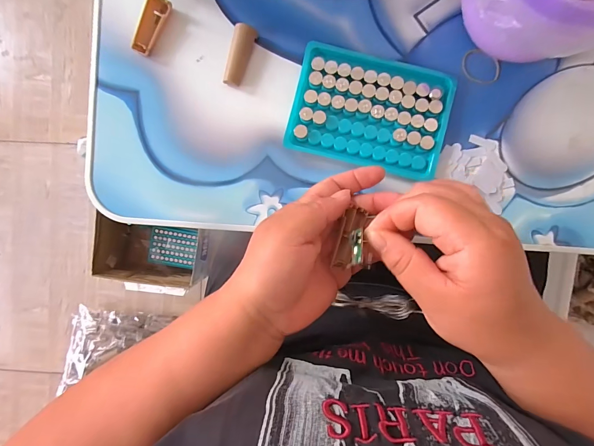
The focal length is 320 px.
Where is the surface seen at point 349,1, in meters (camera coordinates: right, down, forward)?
(0.047, -0.197, 0.283)

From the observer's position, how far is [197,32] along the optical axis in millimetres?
286

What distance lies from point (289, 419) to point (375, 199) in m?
0.158

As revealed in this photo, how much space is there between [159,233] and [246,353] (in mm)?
646

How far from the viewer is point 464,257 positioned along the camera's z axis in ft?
0.552

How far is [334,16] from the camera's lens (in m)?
0.284

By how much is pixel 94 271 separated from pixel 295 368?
651mm

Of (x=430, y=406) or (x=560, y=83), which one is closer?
(x=430, y=406)

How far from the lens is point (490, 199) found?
10.91 inches

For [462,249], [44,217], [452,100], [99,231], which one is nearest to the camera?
[462,249]

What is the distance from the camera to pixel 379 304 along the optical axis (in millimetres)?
253

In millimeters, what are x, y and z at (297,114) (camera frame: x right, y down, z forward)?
(1, -94, 276)

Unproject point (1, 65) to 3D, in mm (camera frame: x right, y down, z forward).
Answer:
(-792, -422, 856)

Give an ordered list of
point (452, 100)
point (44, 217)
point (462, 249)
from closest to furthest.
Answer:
1. point (462, 249)
2. point (452, 100)
3. point (44, 217)

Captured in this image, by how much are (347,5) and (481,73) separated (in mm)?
131

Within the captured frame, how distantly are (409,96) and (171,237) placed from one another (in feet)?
2.178

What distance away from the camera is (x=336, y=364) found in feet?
0.731

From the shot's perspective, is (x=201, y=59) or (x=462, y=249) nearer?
(x=462, y=249)

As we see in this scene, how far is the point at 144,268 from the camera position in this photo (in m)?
0.813

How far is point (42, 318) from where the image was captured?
0.836m

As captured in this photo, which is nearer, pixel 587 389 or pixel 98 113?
pixel 587 389

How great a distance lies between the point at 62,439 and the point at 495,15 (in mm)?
402

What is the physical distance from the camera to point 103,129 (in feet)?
0.942
